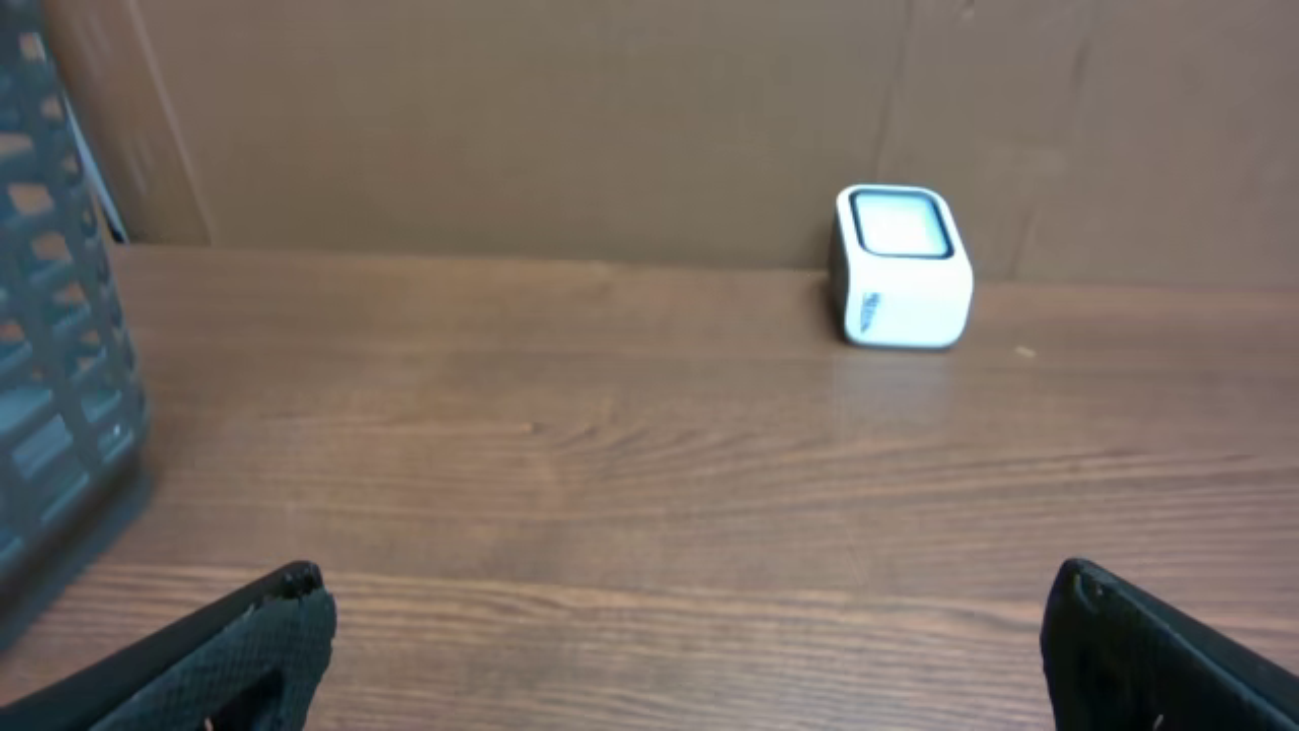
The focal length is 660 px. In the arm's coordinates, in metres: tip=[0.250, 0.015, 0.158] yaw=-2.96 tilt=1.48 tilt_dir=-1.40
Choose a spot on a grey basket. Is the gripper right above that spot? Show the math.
Grey basket: at (74, 423)
Where the gripper would land: below the picture
Offset right in the picture ≈ -0.245 m
Offset up in the picture ≈ 0.164 m
Picture right, in the arm's axes = (cos(yaw), sin(yaw)) = (cos(-2.96), sin(-2.96)) = (-0.984, -0.181)
Picture up, in the arm's axes = (-sin(yaw), cos(yaw)) = (0.181, -0.984)
Move = offset right × picture right + offset up × picture up = -0.245 × (-0.984, -0.181) + 0.164 × (0.181, -0.984) = (0.271, -0.117) m
New position = tip + move = (0.250, 0.015) + (0.271, -0.117) = (0.521, -0.102) m
Distance to move = √(0.271² + (-0.117)²) = 0.295 m
Lined up (within 0.02 m)? 0.295 ≥ 0.02, so no
